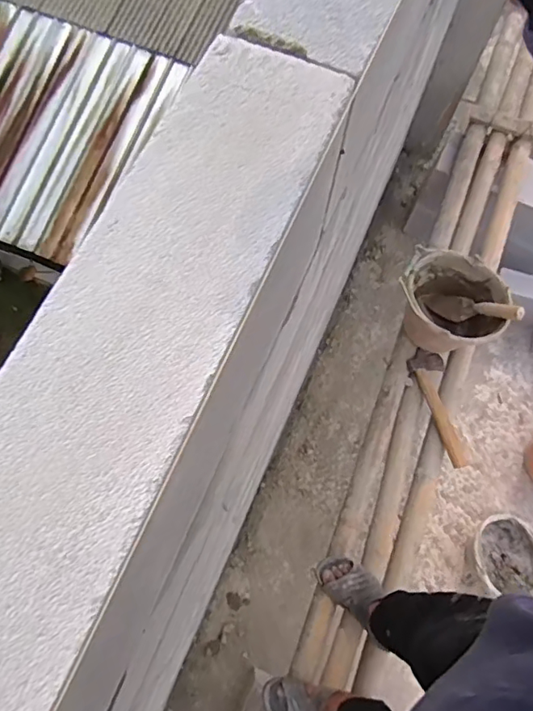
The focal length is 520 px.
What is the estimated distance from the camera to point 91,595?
224mm

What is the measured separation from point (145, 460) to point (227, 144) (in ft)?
0.63

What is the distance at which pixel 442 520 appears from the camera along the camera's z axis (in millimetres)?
1909

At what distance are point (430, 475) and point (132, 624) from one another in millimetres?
956

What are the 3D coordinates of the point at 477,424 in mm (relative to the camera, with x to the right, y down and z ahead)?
(833, 273, 2036)

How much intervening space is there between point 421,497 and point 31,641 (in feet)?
4.50

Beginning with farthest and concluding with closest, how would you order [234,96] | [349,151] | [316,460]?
[349,151]
[316,460]
[234,96]

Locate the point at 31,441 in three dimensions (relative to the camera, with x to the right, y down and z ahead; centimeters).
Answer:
(-11.2, 4.1, 24.5)

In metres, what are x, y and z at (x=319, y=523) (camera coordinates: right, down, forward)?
(0.194, 0.616, 1.888)

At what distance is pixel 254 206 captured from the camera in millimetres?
296

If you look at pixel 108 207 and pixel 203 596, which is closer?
pixel 108 207

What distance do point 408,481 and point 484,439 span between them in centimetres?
72.9

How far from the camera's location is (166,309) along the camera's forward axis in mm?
270

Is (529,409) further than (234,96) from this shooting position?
Yes

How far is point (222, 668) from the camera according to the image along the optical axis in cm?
171.4

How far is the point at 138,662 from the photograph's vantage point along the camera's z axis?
153.5cm

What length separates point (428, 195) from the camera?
2.24 m

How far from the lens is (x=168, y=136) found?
311 millimetres

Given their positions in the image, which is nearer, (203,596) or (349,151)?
(203,596)

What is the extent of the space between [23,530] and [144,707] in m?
1.71

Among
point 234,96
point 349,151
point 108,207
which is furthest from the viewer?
point 349,151

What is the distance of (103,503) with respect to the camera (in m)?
0.24

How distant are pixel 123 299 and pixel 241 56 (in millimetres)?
187
